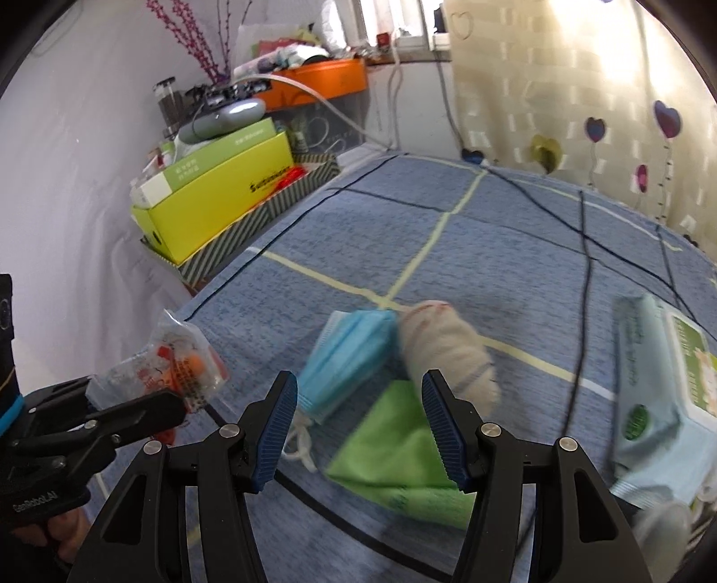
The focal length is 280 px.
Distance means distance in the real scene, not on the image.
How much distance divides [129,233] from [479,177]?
1.058 m

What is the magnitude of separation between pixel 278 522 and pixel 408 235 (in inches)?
11.18

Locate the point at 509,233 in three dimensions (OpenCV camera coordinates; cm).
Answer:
(16.8, -7.9, 26.6)

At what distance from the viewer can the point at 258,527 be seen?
12.4 cm

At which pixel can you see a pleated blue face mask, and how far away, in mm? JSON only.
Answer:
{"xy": [350, 354], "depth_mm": 167}

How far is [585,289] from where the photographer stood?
202 mm

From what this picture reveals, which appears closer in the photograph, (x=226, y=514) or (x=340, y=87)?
(x=226, y=514)

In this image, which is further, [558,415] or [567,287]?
[567,287]

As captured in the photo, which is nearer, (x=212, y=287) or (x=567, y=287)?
(x=567, y=287)

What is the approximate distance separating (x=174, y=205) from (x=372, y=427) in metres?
0.365

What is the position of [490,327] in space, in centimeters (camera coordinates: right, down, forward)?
(10.4, 1.8, 19.8)

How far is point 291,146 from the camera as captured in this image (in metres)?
0.488

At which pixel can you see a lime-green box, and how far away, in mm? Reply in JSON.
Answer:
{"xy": [215, 202], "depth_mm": 355}

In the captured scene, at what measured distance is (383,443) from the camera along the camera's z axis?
0.465 feet

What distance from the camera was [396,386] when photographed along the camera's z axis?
175 millimetres

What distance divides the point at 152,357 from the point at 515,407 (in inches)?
8.42

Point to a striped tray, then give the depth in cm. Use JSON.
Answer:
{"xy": [251, 233], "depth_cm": 35.3}

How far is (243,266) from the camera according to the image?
29.2 centimetres

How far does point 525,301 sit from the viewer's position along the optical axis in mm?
207

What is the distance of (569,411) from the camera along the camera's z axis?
0.457 feet

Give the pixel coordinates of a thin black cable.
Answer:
[584,314]

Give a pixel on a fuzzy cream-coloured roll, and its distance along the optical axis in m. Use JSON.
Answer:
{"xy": [448, 350], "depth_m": 0.144}
